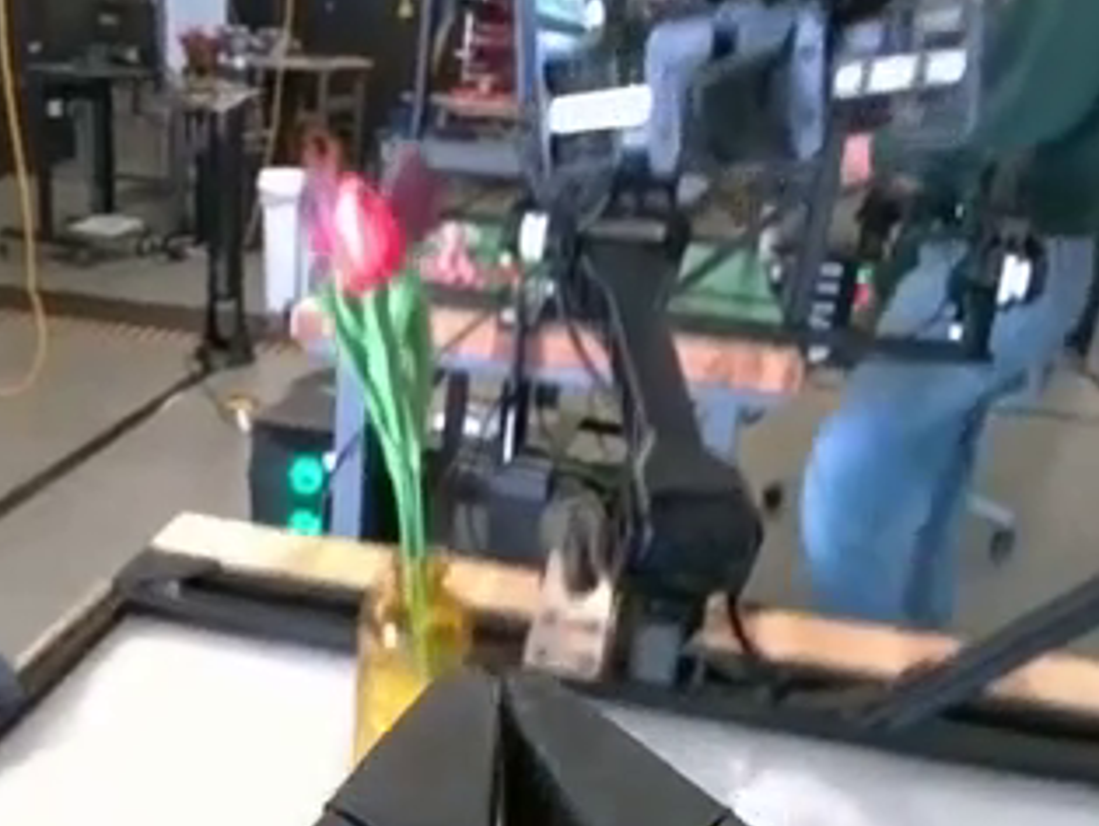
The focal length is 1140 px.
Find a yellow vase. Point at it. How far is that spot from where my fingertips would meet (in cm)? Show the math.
Where the fingertips would meet: pixel (504, 729), depth ≈ 11.0 cm
Yellow vase: pixel (397, 666), depth ≈ 62.7 cm
Ahead = object depth − fingertip depth = 62.7 − 11.0 = 51.7 cm
Right of the fingertips ≈ -1.1 cm
Down from the fingertips ≈ 5.6 cm
Straight-line distance = √(ahead² + right² + down²) = √(51.7² + (-1.1)² + 5.6²) = 52.0 cm
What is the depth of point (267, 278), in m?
4.714
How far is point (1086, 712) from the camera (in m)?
0.729
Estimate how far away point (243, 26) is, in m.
5.203
